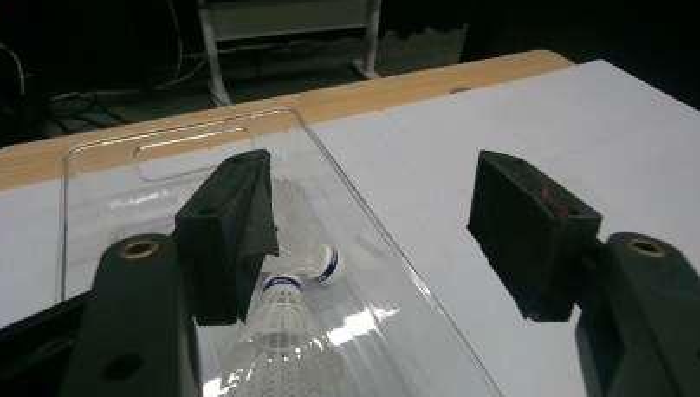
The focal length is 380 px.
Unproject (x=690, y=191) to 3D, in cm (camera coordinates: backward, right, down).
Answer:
(-37.4, 34.5, -0.7)

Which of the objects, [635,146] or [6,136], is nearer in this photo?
[635,146]

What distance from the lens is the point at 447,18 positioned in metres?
2.235

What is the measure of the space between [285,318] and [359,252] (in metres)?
0.109

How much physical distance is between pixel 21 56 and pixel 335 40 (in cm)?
139.2

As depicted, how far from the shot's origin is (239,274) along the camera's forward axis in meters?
0.085

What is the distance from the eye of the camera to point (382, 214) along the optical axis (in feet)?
1.065

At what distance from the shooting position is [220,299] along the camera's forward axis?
8.1cm

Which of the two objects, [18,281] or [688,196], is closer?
[18,281]

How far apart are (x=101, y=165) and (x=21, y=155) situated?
198mm

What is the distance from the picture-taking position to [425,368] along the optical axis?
232 millimetres

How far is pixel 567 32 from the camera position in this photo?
0.921m

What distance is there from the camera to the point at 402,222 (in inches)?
12.58

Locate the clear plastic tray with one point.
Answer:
(99, 169)

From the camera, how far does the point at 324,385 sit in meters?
0.210

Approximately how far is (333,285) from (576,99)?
0.433 meters

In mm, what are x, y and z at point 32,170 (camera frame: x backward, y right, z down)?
(-364, -307, -27)

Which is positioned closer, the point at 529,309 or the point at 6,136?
the point at 529,309
